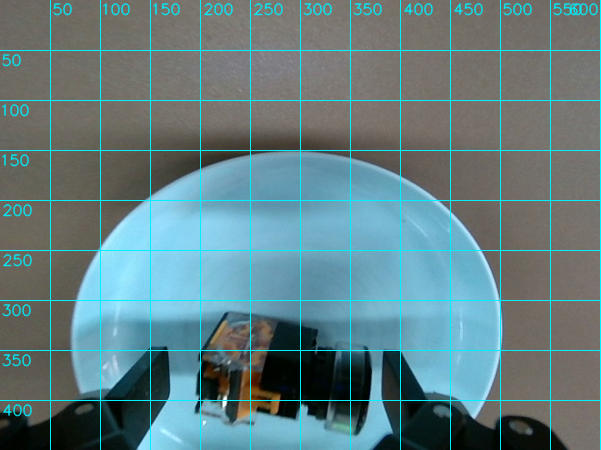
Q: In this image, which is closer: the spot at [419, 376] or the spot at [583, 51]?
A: The spot at [583, 51].
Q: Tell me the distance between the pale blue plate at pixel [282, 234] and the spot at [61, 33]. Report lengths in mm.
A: 112 mm.
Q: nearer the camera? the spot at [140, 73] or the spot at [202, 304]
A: The spot at [140, 73].
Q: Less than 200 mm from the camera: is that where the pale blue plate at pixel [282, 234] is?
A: Yes.
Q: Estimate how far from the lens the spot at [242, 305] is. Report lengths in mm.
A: 168 mm.
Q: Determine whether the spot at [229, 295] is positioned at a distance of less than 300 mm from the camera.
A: Yes.
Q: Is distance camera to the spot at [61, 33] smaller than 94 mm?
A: No.
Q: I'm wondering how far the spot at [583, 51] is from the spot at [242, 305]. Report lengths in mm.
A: 178 mm.
